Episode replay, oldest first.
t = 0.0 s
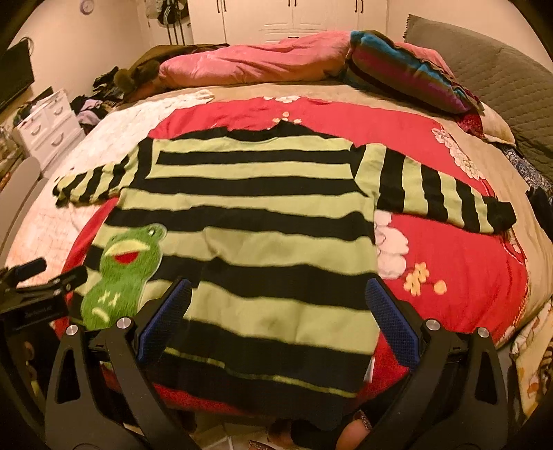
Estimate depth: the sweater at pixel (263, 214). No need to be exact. roughly 276 mm
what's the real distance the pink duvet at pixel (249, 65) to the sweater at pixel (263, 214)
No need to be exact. roughly 746 mm
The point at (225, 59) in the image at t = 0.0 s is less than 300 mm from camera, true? nope
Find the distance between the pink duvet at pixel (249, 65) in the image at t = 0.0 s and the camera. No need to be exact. roughly 688 mm
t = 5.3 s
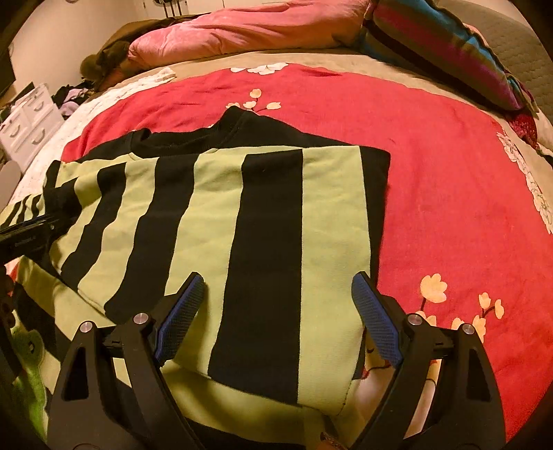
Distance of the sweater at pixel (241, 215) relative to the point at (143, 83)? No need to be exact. roughly 617 mm
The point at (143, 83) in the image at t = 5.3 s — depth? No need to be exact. roughly 437 mm
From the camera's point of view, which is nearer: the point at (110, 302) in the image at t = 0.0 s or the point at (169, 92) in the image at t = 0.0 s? the point at (110, 302) in the image at t = 0.0 s
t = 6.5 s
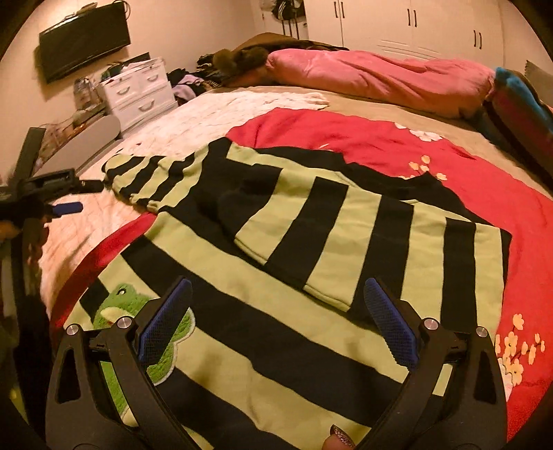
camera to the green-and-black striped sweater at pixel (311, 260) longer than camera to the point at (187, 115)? nope
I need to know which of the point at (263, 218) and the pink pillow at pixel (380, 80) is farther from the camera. the pink pillow at pixel (380, 80)
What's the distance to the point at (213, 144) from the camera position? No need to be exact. roughly 323 mm
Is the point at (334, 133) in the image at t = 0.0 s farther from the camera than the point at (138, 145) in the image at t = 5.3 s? yep
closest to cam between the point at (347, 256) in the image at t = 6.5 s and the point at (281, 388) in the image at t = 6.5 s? the point at (281, 388) in the image at t = 6.5 s
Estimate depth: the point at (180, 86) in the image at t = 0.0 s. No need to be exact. roughly 808 mm
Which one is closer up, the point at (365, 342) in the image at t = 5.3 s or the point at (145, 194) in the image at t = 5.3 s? the point at (365, 342) in the image at t = 5.3 s
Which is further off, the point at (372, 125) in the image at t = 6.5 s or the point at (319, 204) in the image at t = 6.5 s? the point at (372, 125) in the image at t = 6.5 s
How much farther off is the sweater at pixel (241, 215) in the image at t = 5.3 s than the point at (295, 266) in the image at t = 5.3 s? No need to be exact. roughly 24 mm
